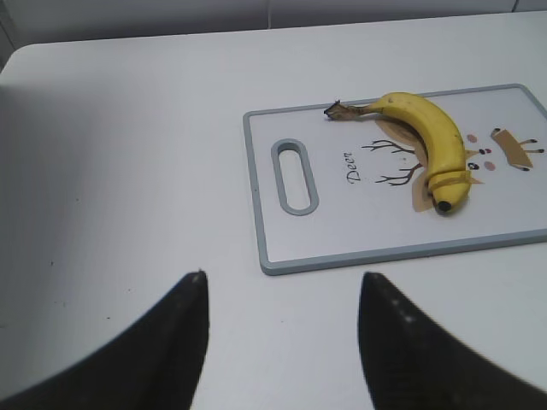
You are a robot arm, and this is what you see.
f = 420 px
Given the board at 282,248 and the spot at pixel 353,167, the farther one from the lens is the spot at pixel 353,167.
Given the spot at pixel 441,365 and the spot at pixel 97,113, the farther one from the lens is the spot at pixel 97,113.
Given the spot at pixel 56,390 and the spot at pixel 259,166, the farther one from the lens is the spot at pixel 259,166.
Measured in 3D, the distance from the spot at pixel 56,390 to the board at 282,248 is 33.2cm.
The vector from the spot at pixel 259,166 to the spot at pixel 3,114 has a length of 33.5cm.
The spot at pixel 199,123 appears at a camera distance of 51.4cm.
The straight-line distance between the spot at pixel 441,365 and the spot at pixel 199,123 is 47.1cm.
